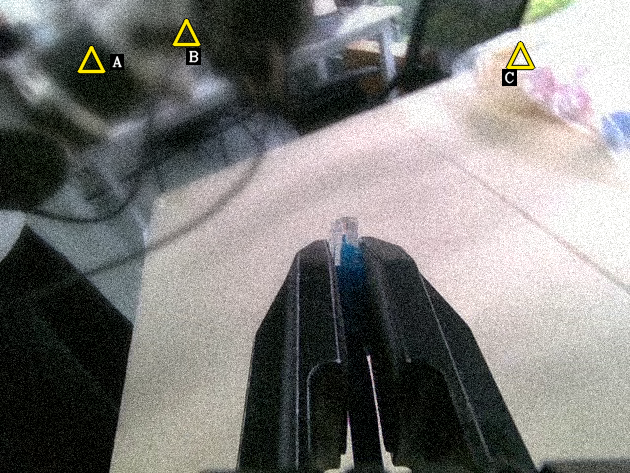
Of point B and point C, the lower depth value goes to point B.
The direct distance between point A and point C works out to 469 mm.
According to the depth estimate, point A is 222 mm from the camera.
